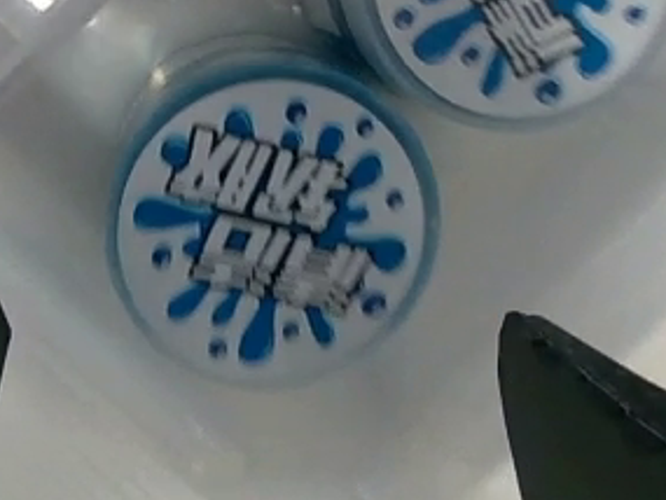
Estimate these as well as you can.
Prompt: need distance the surface at (625,101) to the surface at (223,365)
In m, please. Return JSON.
Response: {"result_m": 0.138}

Prompt: need distance the surface at (269,127) to the surface at (608,40)
In m, please. Return JSON.
Response: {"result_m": 0.065}

Prompt: need distance the surface at (375,110) to the surface at (646,456)
In m, please. Return JSON.
Response: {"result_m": 0.093}

